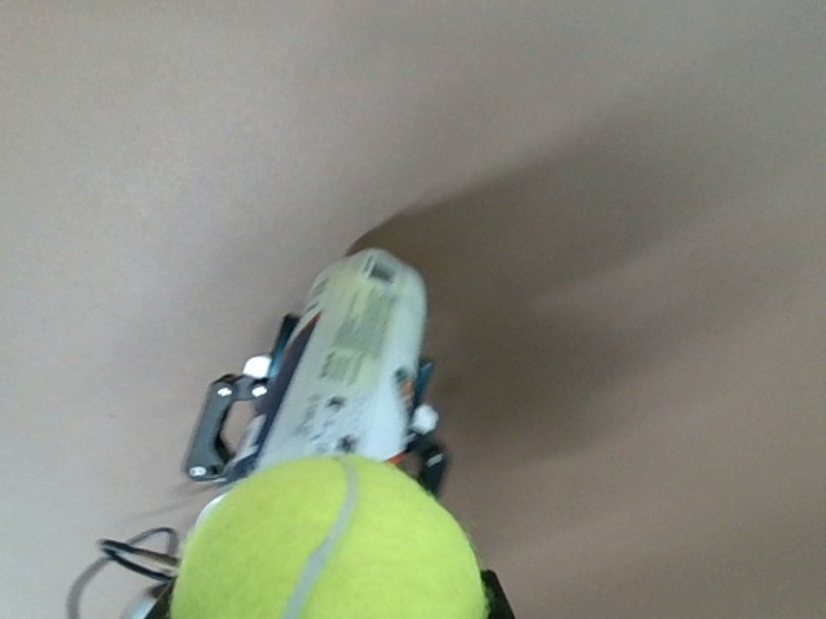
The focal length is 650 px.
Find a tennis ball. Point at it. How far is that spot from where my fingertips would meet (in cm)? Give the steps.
Where the fingertips would meet: pixel (336, 596), depth ≈ 16.4 cm
Tennis ball: pixel (328, 613), depth ≈ 10.9 cm
Forward = object depth − fingertip depth = 10.9 − 16.4 = -5.5 cm
Right of the fingertips ≈ 0.2 cm
Down from the fingertips ≈ -1.7 cm
Total distance = √(forward² + right² + down²) = √((-5.5)² + 0.2² + (-1.7)²) = 5.8 cm
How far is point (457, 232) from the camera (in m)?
0.399
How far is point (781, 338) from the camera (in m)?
0.391
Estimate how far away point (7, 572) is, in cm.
69.0
